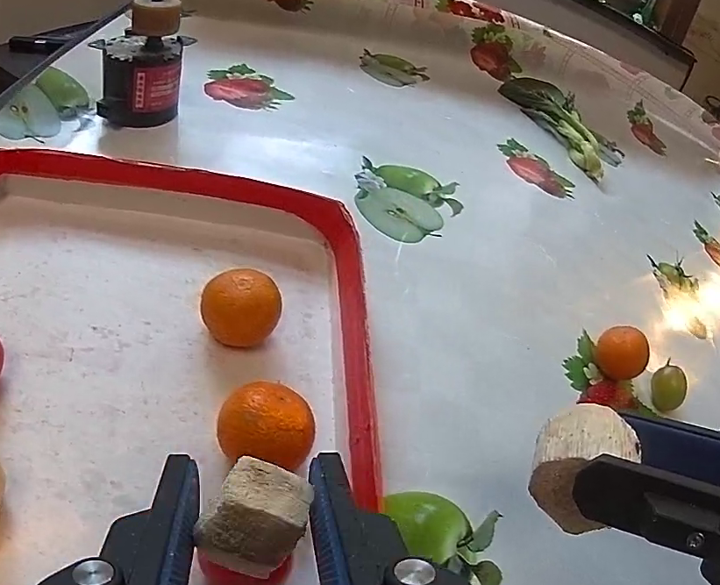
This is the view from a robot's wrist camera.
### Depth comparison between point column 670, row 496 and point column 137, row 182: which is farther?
point column 137, row 182

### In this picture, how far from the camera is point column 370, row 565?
approximately 0.081 m

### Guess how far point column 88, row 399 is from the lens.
approximately 0.191 m

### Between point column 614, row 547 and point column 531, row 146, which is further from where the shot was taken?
point column 531, row 146

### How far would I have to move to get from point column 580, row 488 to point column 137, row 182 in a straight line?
approximately 0.251 m

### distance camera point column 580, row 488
approximately 0.136 m

